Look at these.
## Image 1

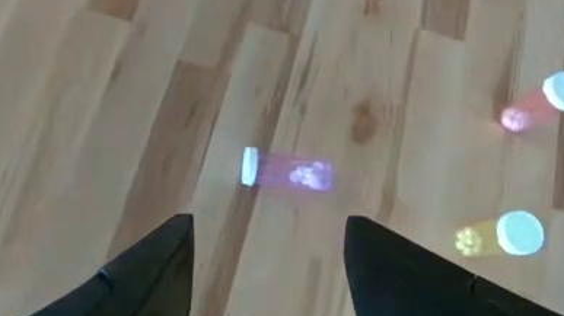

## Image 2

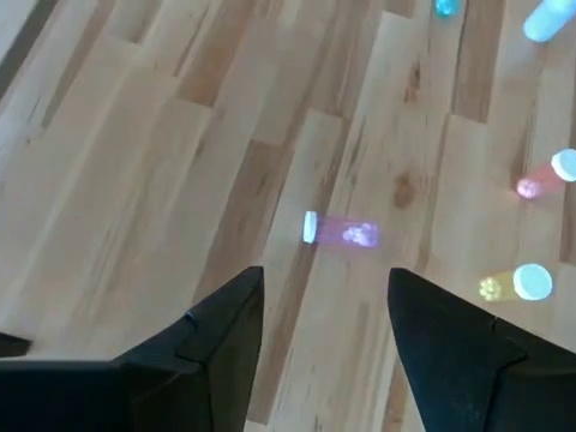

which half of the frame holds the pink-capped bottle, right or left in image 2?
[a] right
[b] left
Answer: [a] right
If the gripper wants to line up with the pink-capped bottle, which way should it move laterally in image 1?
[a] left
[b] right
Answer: [b] right
